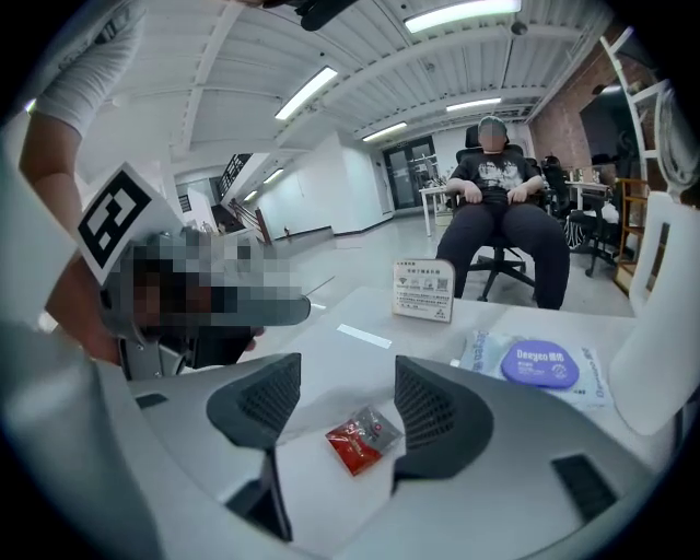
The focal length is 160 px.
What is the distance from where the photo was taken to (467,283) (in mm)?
1052

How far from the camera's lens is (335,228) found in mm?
4800

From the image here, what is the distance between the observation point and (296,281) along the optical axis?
2009 millimetres

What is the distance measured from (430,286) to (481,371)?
16.4 centimetres

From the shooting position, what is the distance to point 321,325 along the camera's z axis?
0.371m

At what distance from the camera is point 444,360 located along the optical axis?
0.687 feet

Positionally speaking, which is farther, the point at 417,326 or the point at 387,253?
the point at 387,253

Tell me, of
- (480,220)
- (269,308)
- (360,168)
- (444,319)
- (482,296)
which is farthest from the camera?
(360,168)

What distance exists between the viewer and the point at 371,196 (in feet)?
15.022

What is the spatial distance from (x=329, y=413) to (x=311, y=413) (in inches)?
1.07

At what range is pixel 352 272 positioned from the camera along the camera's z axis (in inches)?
73.26

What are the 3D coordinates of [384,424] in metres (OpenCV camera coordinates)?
(0.043, 0.168, 0.149)

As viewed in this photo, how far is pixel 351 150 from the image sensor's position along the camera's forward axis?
12.437ft

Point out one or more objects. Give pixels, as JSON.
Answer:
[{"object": "tea bag", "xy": [362, 438]}]

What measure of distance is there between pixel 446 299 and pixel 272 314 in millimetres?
278

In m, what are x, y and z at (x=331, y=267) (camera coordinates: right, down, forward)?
(-0.201, -0.140, 2.242)

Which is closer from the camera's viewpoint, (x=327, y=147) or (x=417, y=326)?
(x=417, y=326)

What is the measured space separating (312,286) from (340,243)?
2.160 meters
